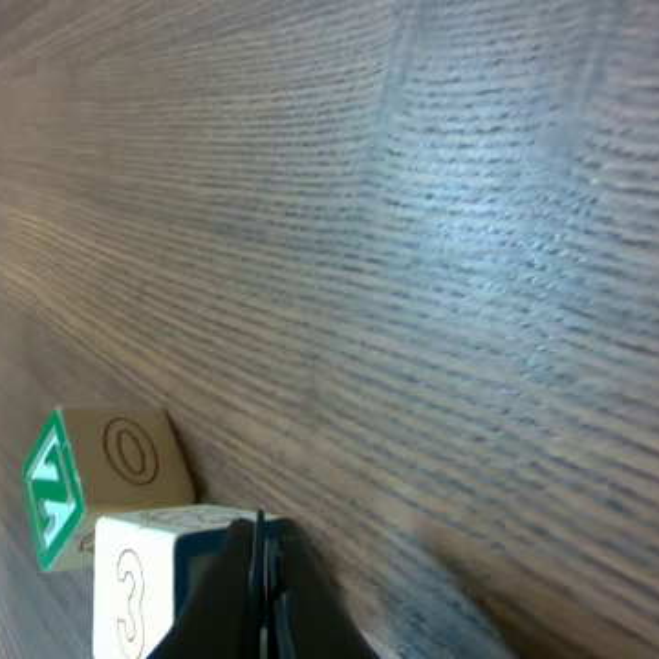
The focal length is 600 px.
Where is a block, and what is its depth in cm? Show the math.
Location: (107, 464)
Edge pixels: (25, 500), (183, 460)
Size in the image = √((183 - 25)² + (500 - 460)²) = 163 px
Real size ≈ 4.1 cm
Distance from the camera = focal length × real size / size in the image = 600 × 4.1 / 163 = 15.1 cm
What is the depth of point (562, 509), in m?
0.082
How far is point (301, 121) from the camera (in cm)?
13.0
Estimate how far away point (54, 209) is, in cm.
23.3
